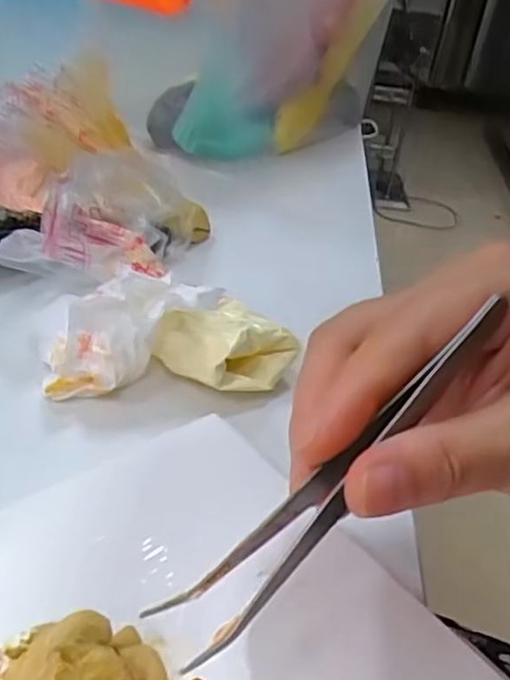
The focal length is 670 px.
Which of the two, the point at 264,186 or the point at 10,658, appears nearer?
the point at 10,658

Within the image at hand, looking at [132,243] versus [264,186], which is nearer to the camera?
[132,243]

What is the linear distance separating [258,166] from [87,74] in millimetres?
148

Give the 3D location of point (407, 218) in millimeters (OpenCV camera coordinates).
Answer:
(576, -458, 2577)

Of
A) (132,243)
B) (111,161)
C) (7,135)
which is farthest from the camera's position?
(7,135)

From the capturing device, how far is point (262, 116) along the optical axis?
0.57 metres

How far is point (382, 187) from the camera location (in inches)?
102.88

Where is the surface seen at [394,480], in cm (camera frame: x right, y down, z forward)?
(3.2, 3.3, 15.3)

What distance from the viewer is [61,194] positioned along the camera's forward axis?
301 millimetres

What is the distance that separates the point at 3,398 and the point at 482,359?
8.31 inches

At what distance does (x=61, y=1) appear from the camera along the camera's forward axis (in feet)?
1.67

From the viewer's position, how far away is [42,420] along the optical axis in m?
0.29

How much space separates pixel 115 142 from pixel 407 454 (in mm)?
386

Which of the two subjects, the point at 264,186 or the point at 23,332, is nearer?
the point at 23,332

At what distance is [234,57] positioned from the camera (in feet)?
1.74

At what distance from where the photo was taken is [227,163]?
0.55 metres

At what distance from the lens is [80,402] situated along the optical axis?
296mm

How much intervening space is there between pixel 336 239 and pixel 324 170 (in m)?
0.09

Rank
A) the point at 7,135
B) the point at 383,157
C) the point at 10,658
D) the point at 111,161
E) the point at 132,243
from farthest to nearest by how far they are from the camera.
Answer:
1. the point at 383,157
2. the point at 7,135
3. the point at 111,161
4. the point at 132,243
5. the point at 10,658

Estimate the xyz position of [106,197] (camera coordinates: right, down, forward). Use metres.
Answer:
(-0.076, -0.073, 0.348)

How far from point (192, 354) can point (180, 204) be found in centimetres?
14.5

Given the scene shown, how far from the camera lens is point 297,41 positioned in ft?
1.78

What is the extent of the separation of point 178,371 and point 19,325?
0.09 meters
